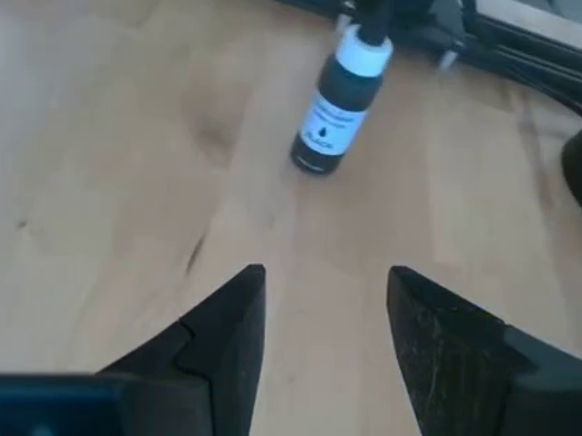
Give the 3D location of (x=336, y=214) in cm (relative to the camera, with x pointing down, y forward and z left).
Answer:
(-0.2, 28.5, -2.9)

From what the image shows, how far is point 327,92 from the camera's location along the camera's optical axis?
0.254 metres

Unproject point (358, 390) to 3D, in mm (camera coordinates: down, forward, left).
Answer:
(86, 221, -34)

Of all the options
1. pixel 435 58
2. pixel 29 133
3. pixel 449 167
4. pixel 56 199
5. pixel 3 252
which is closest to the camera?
pixel 3 252

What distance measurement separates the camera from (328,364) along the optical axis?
0.736 feet

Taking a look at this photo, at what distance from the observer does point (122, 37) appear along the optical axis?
0.336m

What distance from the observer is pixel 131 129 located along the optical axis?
28.2 centimetres

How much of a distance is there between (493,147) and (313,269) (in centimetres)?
21.7

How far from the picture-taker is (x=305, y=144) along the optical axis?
0.932ft

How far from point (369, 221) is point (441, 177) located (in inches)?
3.27

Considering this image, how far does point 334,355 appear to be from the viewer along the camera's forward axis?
0.748 feet

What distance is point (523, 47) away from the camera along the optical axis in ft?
1.514

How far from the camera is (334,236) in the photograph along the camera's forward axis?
27.4 centimetres

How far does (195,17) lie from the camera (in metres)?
0.377

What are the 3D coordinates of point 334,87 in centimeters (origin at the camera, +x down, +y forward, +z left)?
(-7.3, 24.9, -2.4)

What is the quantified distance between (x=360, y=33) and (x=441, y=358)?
198mm

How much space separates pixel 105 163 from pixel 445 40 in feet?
1.066

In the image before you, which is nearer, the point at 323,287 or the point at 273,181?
the point at 323,287

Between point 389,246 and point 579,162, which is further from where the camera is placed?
point 579,162

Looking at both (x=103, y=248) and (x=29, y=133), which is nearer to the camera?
(x=103, y=248)

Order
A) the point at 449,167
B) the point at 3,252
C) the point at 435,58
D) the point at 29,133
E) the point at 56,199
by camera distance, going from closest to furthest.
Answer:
1. the point at 3,252
2. the point at 56,199
3. the point at 29,133
4. the point at 449,167
5. the point at 435,58

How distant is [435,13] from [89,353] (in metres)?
0.401
